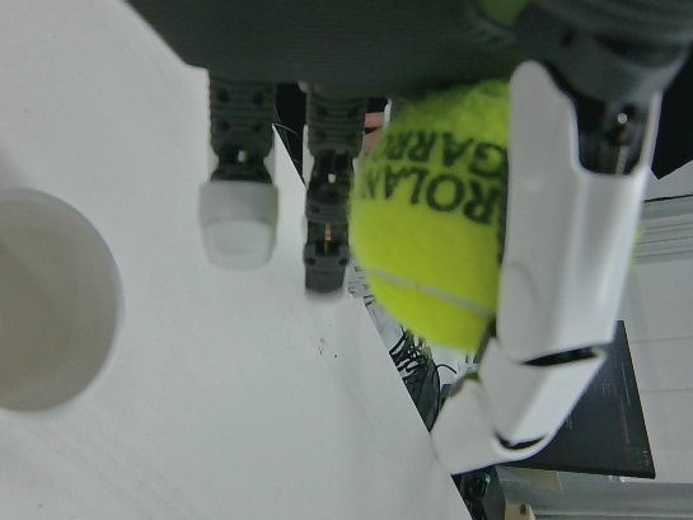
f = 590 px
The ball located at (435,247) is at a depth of 10 centimeters.
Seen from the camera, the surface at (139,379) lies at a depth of 41 centimeters.
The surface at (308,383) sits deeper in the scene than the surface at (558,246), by 55 centimeters.
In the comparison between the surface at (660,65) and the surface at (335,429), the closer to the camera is the surface at (660,65).
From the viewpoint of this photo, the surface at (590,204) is 8 centimeters away.
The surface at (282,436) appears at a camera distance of 58 centimeters.
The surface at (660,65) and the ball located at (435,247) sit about 5 centimeters from each other.
